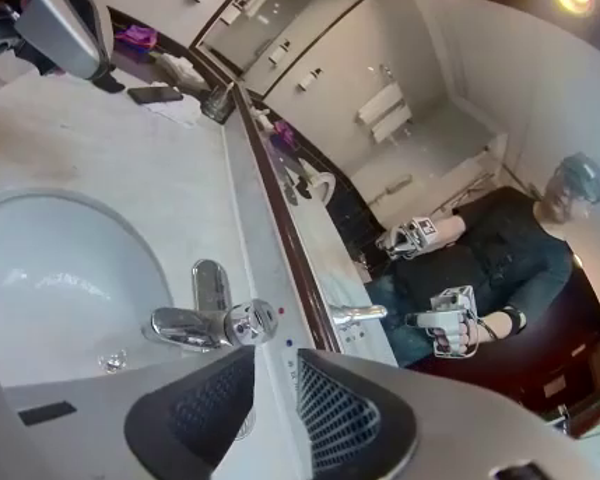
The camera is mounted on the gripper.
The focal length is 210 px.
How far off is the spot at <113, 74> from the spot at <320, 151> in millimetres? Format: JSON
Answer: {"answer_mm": 1413}
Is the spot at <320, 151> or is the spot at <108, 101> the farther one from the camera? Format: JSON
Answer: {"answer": "spot at <320, 151>"}
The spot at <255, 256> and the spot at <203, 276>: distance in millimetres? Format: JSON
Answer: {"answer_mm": 115}
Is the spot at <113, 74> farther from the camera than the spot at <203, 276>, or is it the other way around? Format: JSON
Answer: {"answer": "spot at <113, 74>"}
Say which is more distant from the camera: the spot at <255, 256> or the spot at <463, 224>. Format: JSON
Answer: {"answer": "spot at <463, 224>"}
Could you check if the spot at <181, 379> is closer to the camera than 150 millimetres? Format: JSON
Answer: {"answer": true}
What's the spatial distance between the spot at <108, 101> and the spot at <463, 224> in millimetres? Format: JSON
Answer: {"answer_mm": 1181}
